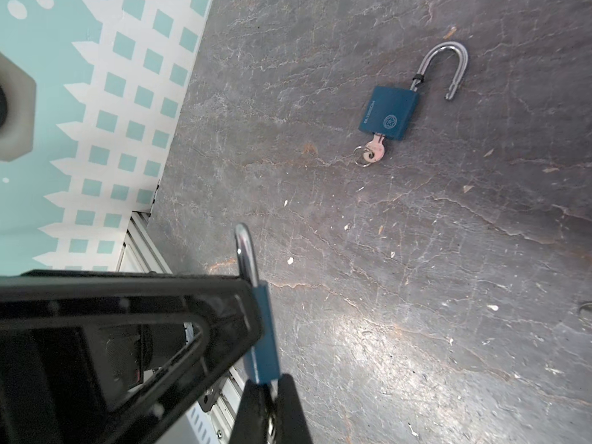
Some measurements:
width (the square lock) (cm): 4
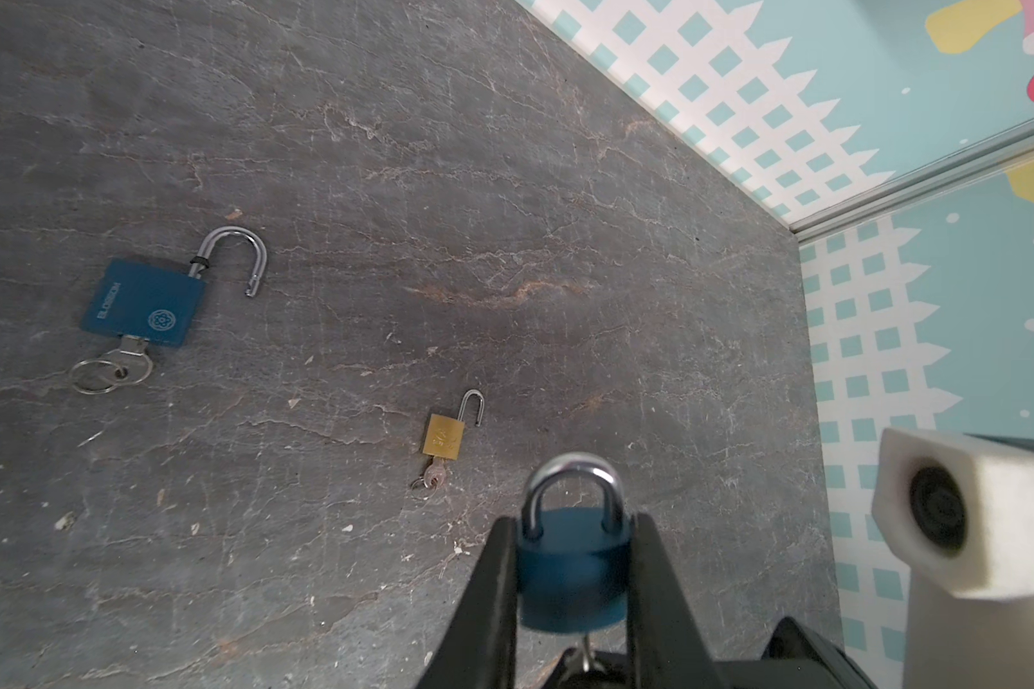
width (the round blue padlock) (cm): 2
